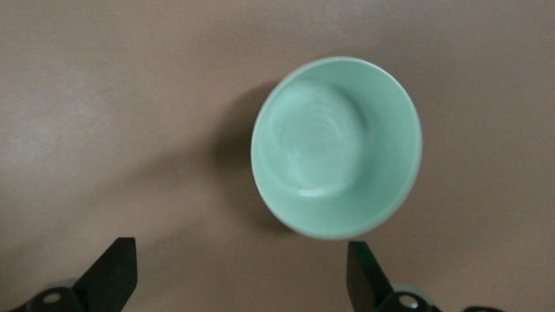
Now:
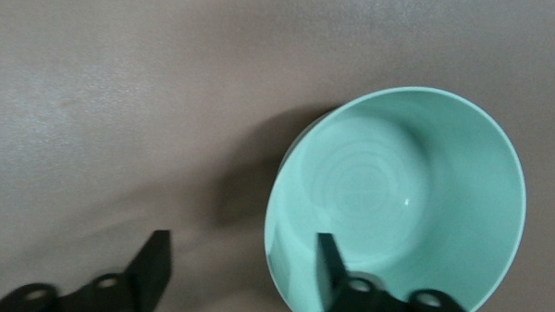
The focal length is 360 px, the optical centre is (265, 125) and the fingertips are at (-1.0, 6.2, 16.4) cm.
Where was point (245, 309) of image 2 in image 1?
[244, 236]
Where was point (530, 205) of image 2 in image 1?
[431, 139]
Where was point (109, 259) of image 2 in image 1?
[148, 205]
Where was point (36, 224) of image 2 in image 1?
[86, 181]
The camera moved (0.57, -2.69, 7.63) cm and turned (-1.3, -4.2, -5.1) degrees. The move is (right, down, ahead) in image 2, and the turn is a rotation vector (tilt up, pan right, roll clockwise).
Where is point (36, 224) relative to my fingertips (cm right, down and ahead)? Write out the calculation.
Same point in image 1: (86, 181)
Lens distortion: small
Corrected for the turn = (86, 181) rotated by (1.3, 4.2, 5.1) degrees = (115, 157)
Shift in x = 115 − 36 = 79 px
Pixels from centre = 115 − 265 = -150 px
Depth = (focal length × move right − pixels from centre × move ahead) ÷ shift = (360 × 0.57 − (-150) × 7.63) ÷ 79 = (205.2 − (-1144.5)) ÷ 79 = 1349.7 ÷ 79 = 17.1 cm
Right of the camera ≈ -11.1 cm
Down from the camera ≈ 4.7 cm
From the fingertips = (right, down, depth) − fingertips = (-11.1, 4.7, 17.1) − (-1.0, 6.2, 16.4) = (-10.1, -1.5, 0.7) cm
If I closed now, would that point be between the fingertips? no
